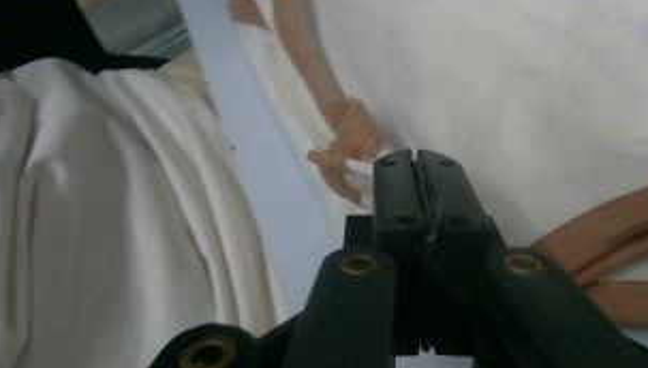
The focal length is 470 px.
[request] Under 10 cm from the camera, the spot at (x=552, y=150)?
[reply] no
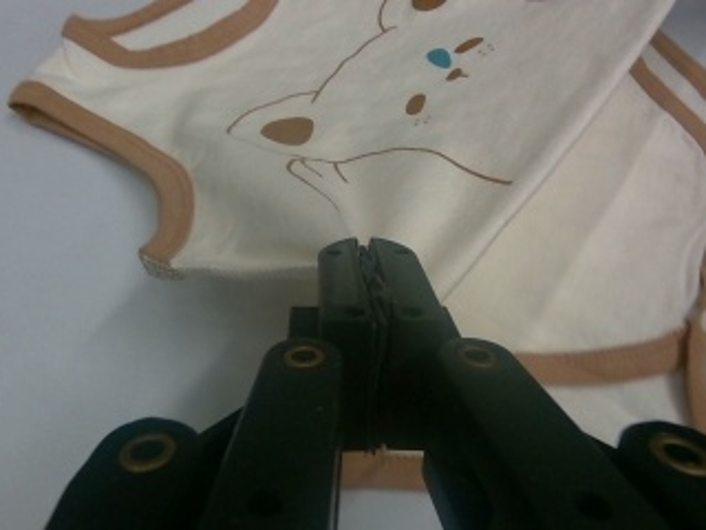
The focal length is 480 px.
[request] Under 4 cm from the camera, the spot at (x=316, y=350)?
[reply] no
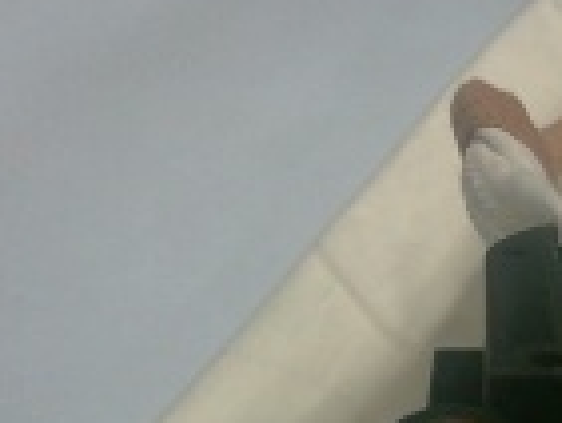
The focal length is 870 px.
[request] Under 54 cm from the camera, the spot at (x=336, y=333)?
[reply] yes
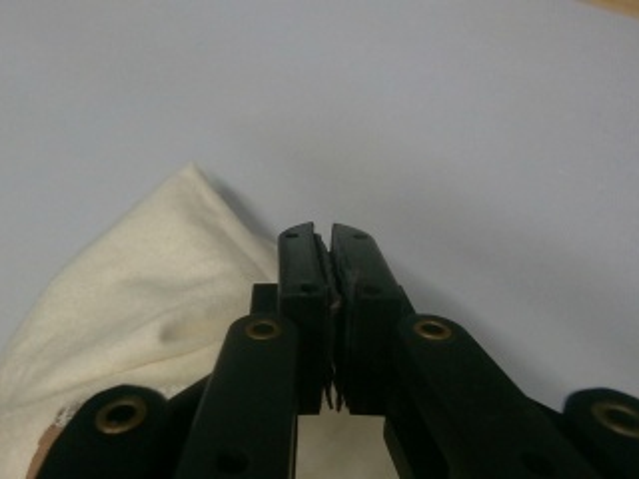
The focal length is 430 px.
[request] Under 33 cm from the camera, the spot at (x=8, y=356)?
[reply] yes
